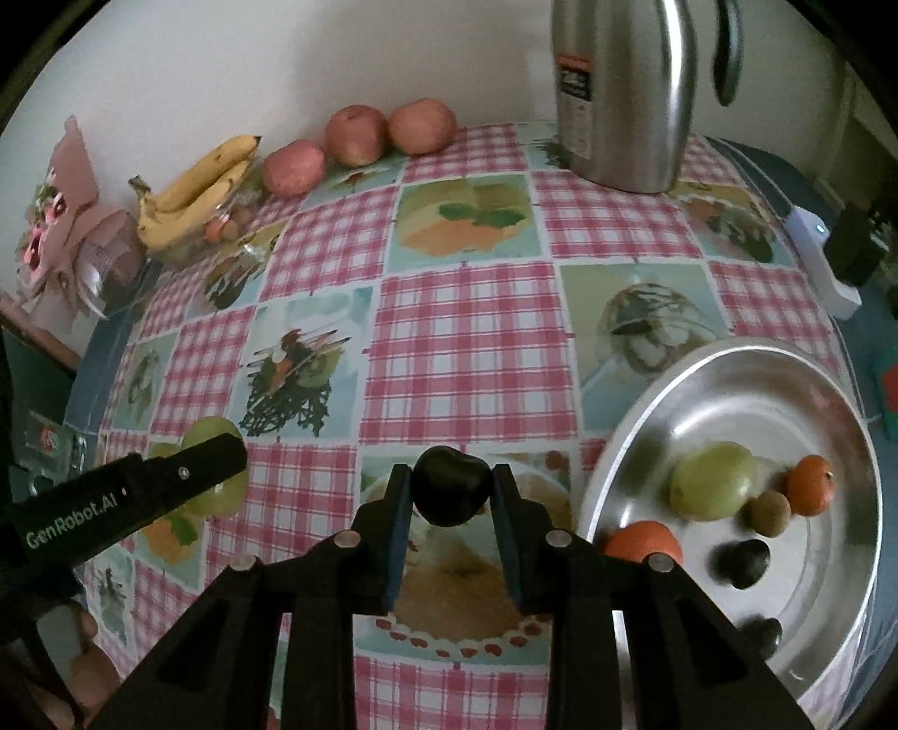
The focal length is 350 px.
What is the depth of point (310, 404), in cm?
21.5
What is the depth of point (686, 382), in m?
0.14
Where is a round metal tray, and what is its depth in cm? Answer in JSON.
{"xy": [672, 394], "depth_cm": 14.1}
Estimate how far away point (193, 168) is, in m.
0.28
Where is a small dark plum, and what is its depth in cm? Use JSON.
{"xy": [449, 492], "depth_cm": 11.1}
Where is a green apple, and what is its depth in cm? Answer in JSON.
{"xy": [714, 487], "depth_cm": 11.6}
